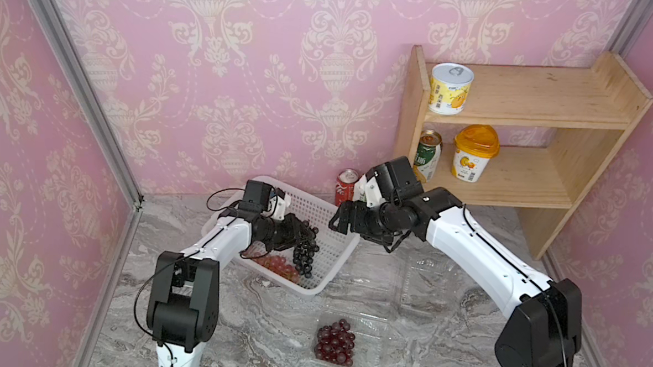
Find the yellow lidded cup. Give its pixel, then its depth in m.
(475, 145), 0.896 m
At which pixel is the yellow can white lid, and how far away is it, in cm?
(450, 84), 72.8 cm
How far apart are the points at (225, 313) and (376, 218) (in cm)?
45.5
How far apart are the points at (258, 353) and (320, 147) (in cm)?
56.5
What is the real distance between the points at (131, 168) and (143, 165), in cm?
3.8
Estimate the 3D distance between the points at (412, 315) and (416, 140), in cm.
41.9
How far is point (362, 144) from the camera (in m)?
1.11
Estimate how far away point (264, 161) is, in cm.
116.4
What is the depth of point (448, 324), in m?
0.97
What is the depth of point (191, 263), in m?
0.63
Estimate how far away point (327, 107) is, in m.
1.03
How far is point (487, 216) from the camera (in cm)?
118.7
